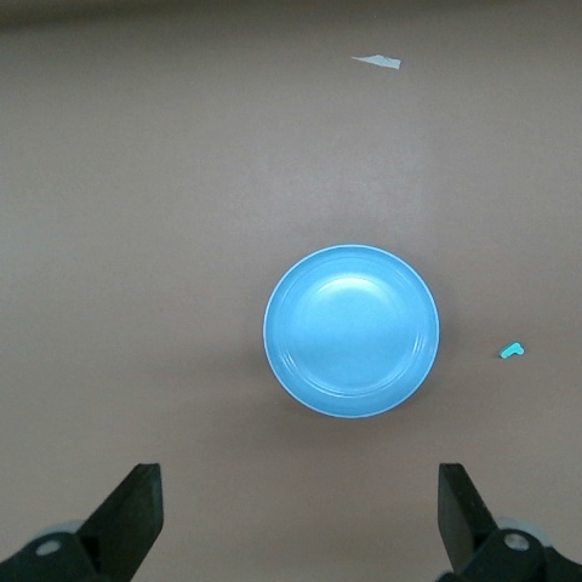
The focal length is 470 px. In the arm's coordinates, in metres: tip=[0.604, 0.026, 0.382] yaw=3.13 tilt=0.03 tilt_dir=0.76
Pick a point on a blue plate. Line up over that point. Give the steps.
Blue plate: pixel (349, 326)
Where the gripper would land: (330, 313)
Offset right in the image ≈ 0.022 m
Offset up in the image ≈ -0.016 m
Image right, in the arm's axes = (cos(yaw), sin(yaw)) = (cos(3.13), sin(3.13)) = (-1.000, 0.012)
Image up, in the arm's axes = (-sin(yaw), cos(yaw)) = (-0.012, -1.000)
Move = offset right × image right + offset up × image up = 0.022 × (-1.000, 0.012) + (-0.016) × (-0.012, -1.000) = (-0.022, 0.016) m
Goal = tip + move = (0.604, 0.026) + (-0.022, 0.016) = (0.582, 0.042) m
Distance to move = √((-0.022)² + 0.016²) = 0.027 m
Lined up already (within 0.02 m)? 0.027 ≥ 0.02, so no
